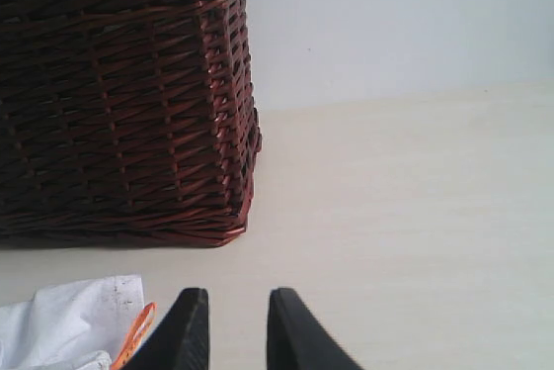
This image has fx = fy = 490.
Q: Looking at the fingertips, which is closer: the basket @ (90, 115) or the small orange tag?
A: small orange tag
